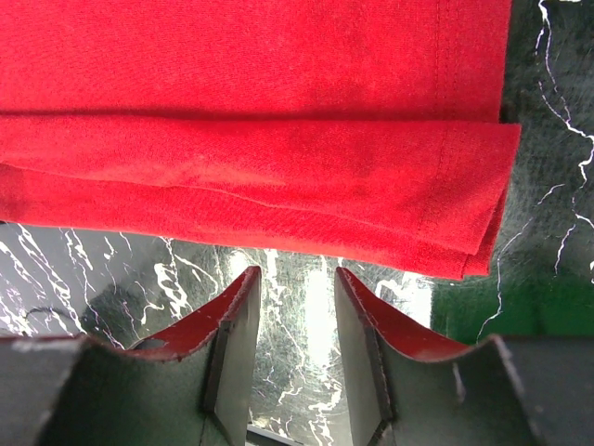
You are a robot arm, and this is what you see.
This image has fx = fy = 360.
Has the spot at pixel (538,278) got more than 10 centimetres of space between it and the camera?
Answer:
Yes
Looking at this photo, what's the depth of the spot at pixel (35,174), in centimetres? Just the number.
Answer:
26.8
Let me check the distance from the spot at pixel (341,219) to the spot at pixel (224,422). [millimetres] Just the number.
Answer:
124
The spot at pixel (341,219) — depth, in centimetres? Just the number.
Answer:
18.7
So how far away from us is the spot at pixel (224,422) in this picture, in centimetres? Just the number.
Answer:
7.7
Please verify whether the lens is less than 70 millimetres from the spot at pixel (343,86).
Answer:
No
